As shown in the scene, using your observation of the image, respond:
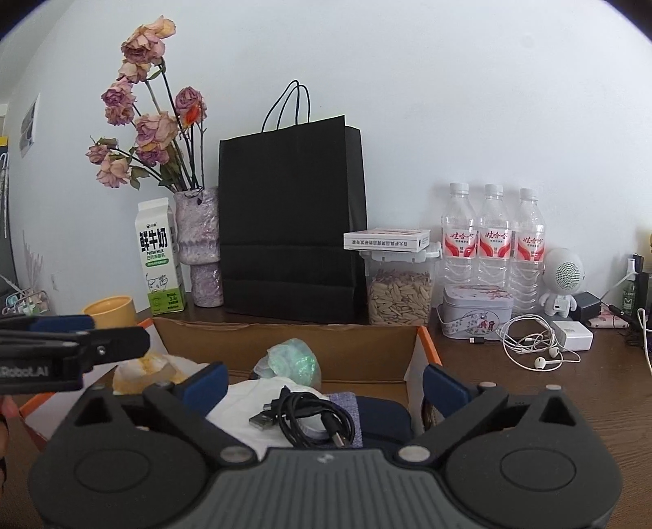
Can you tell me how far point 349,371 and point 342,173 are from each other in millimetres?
275

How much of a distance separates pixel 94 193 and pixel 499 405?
1.20m

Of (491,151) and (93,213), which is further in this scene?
(93,213)

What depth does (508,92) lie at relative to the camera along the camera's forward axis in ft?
1.24

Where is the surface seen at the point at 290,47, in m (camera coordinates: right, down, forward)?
(-0.075, -0.511, 0.470)

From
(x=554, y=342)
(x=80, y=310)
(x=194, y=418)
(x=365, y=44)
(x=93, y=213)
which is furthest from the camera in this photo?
(x=80, y=310)

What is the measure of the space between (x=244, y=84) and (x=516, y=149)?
1.841ft

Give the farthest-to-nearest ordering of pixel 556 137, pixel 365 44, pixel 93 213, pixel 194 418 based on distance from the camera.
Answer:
pixel 93 213 > pixel 365 44 > pixel 556 137 > pixel 194 418

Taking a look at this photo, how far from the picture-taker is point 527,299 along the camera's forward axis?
0.44 meters

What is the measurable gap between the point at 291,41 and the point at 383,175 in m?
0.36

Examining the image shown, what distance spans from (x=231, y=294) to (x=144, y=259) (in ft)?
0.64

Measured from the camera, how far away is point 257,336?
32.2 centimetres

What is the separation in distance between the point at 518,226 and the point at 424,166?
193 millimetres

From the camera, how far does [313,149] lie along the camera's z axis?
16.78 inches

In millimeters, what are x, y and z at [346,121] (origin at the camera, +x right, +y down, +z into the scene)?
(37, -318, 495)

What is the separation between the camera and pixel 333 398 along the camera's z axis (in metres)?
0.23

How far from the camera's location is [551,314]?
423mm

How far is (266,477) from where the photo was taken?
48mm

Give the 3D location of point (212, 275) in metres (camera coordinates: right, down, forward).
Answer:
(-0.227, -0.037, 0.575)

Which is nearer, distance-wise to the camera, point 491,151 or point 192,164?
point 491,151

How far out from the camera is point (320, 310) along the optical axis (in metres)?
0.49

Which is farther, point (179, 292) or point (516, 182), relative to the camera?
point (179, 292)

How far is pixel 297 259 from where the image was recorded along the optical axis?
0.49 meters
